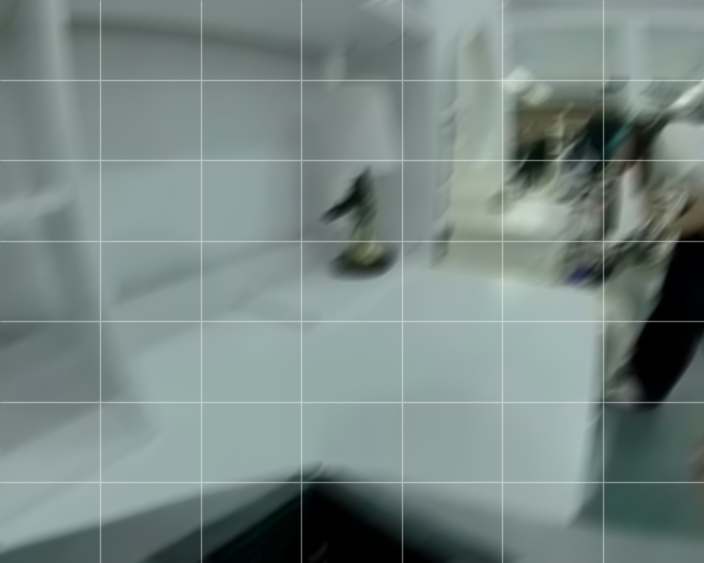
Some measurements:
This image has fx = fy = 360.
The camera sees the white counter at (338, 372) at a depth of 47.1 cm.
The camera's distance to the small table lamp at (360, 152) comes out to 72.6 cm.
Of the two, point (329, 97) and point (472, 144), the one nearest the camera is point (329, 97).
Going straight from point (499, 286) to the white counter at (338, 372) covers 43.9 cm.
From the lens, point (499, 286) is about 74.2 cm away.
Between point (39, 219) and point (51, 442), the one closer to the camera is point (51, 442).
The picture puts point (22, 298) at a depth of 40.1 cm.
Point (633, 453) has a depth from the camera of 118.5 cm.
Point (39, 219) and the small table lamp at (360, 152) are 58.5 cm apart.
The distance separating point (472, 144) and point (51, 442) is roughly 183.6 cm.
